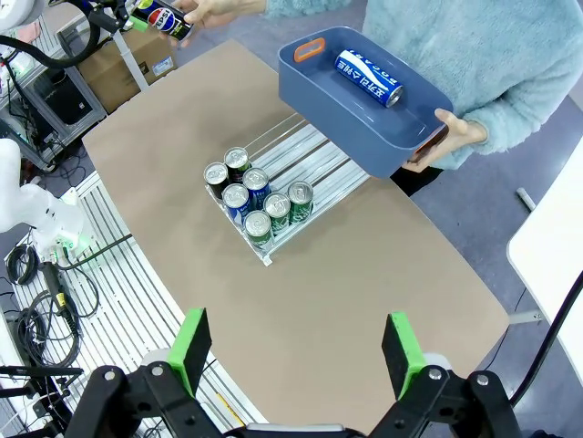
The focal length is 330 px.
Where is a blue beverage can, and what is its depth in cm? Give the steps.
Pixel: (235, 195)
Edge pixels: (228, 209), (249, 199)
Size in the image = sqrt((249 - 228)^2 + (209 - 199)^2) = 23 px
Actual size: about 4.5 cm
Distance = focal length * actual size / size in the image = 330 * 4.5 / 23 = 64.6 cm
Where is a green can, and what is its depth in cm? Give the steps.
Pixel: (258, 223)
Edge pixels: (245, 229), (271, 229)
Size in the image = 271 - 245 = 26 px
Actual size: about 4.8 cm
Distance = focal length * actual size / size in the image = 330 * 4.8 / 26 = 60.9 cm
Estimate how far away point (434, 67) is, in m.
0.566
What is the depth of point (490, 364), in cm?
146.2
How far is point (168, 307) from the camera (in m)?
0.834
